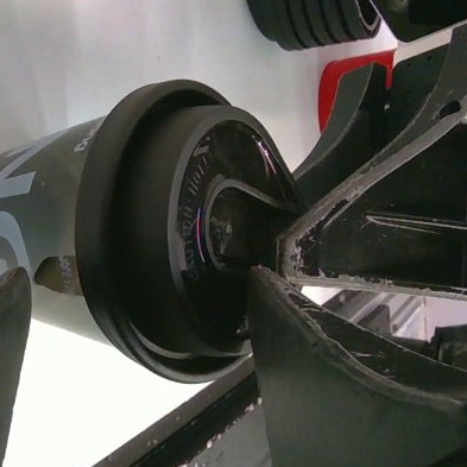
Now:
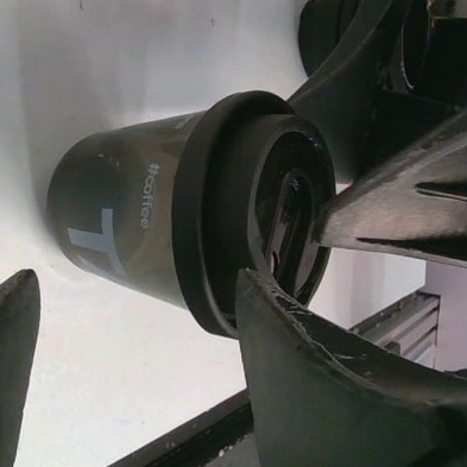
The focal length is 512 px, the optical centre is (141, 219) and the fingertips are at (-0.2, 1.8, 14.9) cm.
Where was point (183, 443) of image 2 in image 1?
[167, 439]
